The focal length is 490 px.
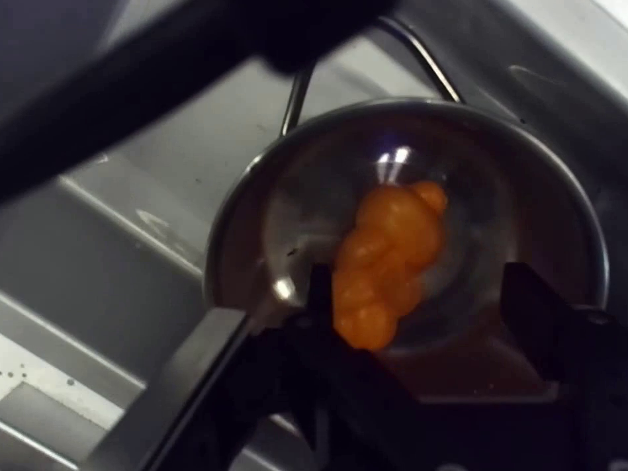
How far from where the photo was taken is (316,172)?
18.2 cm

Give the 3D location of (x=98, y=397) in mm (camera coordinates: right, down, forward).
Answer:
(-78, 59, 181)

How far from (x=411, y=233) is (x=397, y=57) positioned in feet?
0.226

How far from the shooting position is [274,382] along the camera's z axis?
116 mm

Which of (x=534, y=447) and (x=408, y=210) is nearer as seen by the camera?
(x=534, y=447)

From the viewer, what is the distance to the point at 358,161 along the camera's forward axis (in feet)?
0.594

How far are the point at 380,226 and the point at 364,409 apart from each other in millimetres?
91

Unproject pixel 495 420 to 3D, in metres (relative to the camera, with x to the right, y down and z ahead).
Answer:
(0.034, 0.035, 0.089)

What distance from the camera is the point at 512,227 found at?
0.173 meters

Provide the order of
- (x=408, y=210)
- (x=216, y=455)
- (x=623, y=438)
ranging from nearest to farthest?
(x=623, y=438) < (x=216, y=455) < (x=408, y=210)

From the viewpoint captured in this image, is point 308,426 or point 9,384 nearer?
point 308,426

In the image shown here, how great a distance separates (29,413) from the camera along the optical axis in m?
0.180

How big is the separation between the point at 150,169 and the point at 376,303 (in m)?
0.115

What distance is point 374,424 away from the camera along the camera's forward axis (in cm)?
8.0

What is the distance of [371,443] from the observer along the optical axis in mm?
78

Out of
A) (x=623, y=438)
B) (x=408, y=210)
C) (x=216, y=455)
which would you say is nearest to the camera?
(x=623, y=438)

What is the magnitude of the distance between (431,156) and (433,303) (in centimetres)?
5.8

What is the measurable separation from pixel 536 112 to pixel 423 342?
0.314ft

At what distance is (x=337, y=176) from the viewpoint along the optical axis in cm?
18.3

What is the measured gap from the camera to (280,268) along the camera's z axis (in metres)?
0.193

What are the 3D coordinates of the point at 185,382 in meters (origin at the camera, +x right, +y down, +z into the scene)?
(-0.026, 0.030, 0.099)

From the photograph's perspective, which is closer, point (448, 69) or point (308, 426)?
point (308, 426)

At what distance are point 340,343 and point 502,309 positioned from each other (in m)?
0.079
